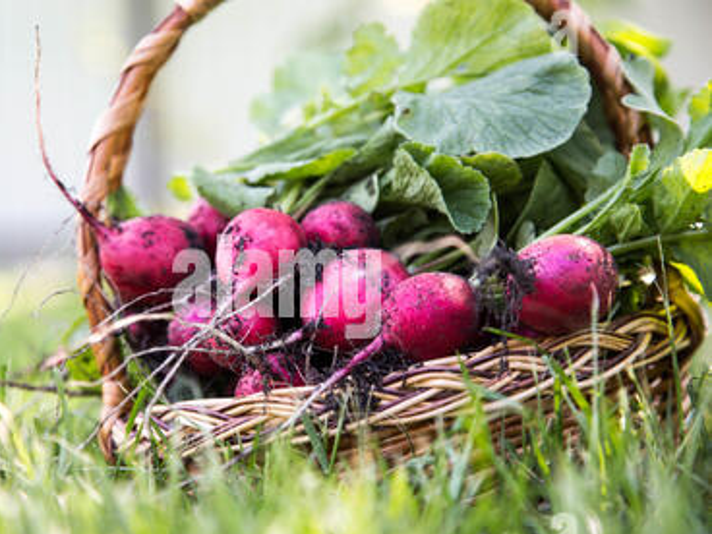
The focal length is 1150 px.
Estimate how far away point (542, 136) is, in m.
0.468
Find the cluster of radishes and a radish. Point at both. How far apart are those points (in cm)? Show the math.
Cluster of radishes: pixel (333, 293), depth ≈ 43.4 cm
Radish: pixel (418, 324), depth ≈ 41.8 cm
Difference in the image plane ≈ 3.2 cm
Depth difference = 43.4 − 41.8 = 1.6 cm
Total distance = √(difference in the image plane² + depth difference²) = √(3.2² + 1.6²) = 3.6 cm
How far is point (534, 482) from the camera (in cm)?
39.3
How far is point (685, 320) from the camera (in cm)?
44.6
